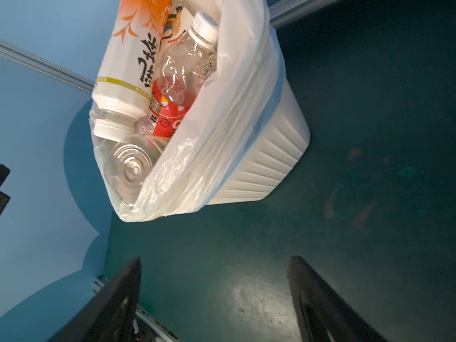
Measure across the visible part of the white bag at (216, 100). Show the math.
Real span ≈ 19.3 cm
Endpoints: (139, 221), (269, 20)
Span in the image = √((269 − 139)² + (221 − 20)²) = 239 px
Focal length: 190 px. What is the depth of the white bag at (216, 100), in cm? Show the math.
Distance = focal length × real span / span in the image = 190 × 19.3 / 239 = 15.3 cm
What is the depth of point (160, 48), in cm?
24.5
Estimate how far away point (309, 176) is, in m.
0.365
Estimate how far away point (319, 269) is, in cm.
33.0
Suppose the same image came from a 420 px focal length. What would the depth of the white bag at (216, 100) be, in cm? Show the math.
Distance = focal length × real span / span in the image = 420 × 19.3 / 239 = 33.9 cm
